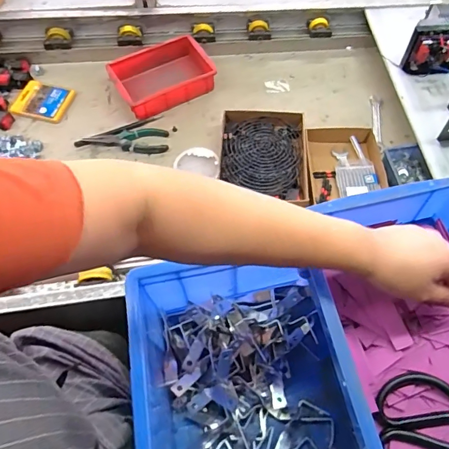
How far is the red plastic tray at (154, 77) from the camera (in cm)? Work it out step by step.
Endpoints: (119, 94), (208, 56)
Physical size ≈ 20.8 cm
Apparent size = √((208 - 119)² + (94 - 56)²) = 97 px
Focal length ≈ 410 px
Distance from the camera = focal length · physical size / apparent size = 410 · 20.8 / 97 = 87.9 cm
